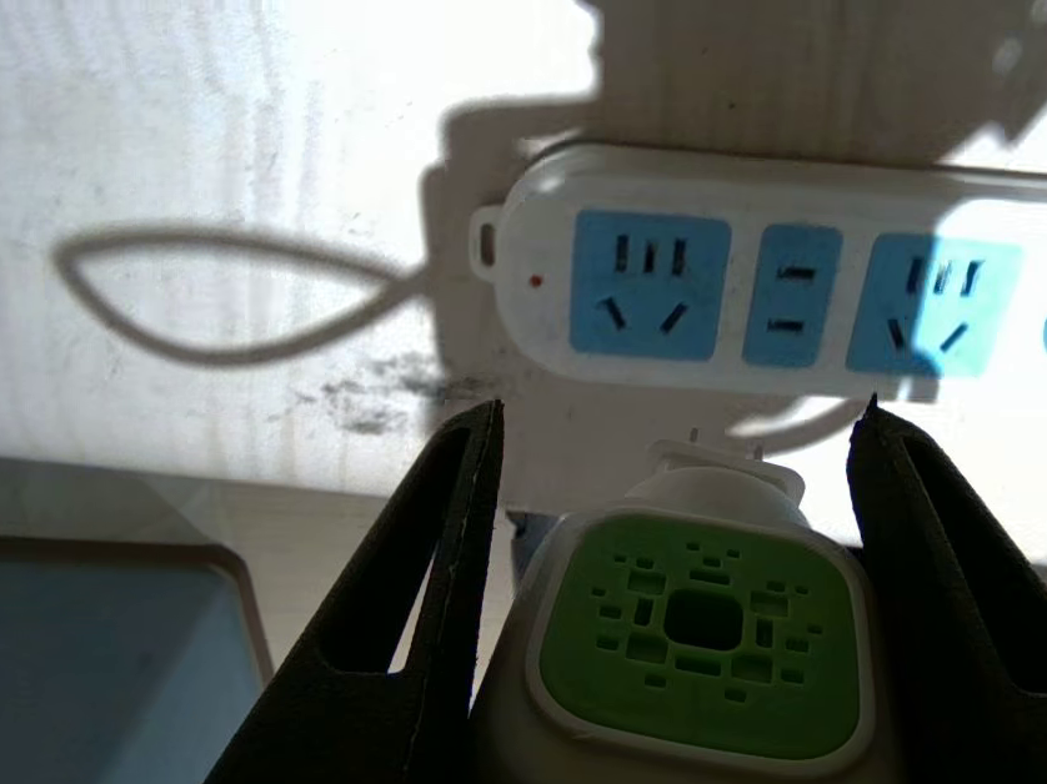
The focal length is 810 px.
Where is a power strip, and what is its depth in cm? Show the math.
Pixel: (719, 272)
Edge pixels: (848, 395), (865, 169)
Span in the image = √((865 - 848)² + (395 - 169)²) = 227 px
Actual span ≈ 5.3 cm
Distance = focal length · actual span / span in the image = 810 · 5.3 / 227 = 18.9 cm
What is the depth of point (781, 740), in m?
0.078
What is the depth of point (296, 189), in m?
0.207
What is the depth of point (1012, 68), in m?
0.190
